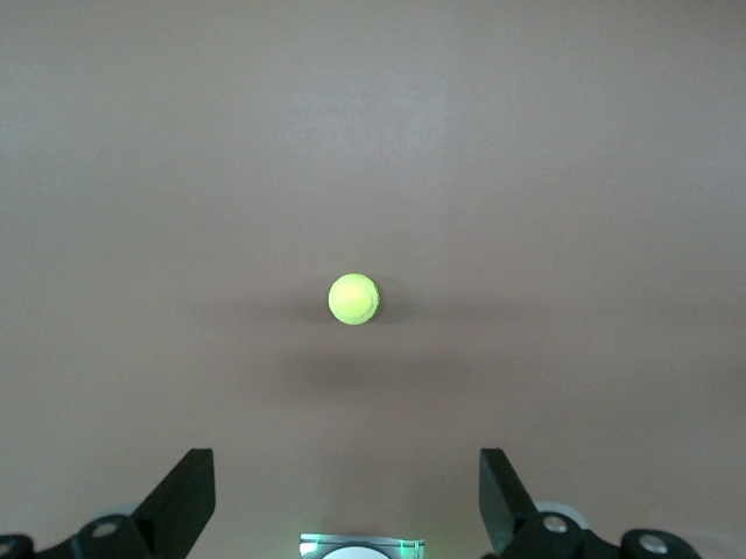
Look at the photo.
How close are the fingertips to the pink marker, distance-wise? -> no pink marker visible
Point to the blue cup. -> no blue cup in this image
